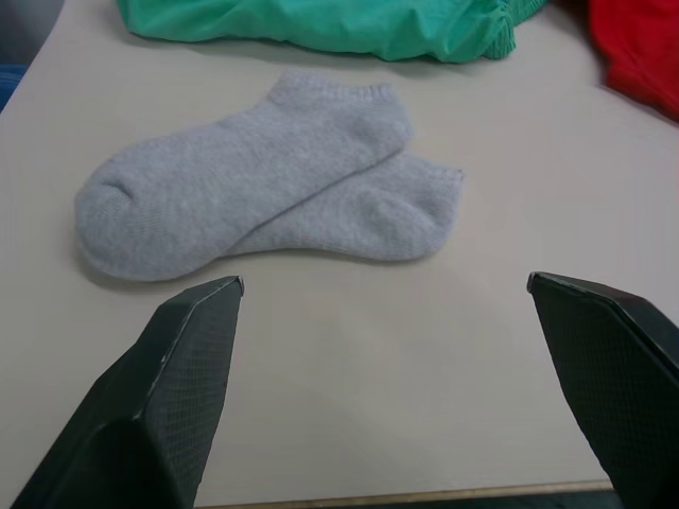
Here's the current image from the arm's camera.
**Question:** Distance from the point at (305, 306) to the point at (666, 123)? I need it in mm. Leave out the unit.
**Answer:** 244

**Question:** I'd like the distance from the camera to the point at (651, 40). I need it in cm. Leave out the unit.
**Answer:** 30.1

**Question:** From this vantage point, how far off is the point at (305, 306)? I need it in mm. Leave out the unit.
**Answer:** 167

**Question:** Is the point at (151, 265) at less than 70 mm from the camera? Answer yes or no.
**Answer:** No.

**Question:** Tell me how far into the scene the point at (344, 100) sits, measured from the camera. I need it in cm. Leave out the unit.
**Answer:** 24.9

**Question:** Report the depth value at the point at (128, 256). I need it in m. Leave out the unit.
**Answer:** 0.167

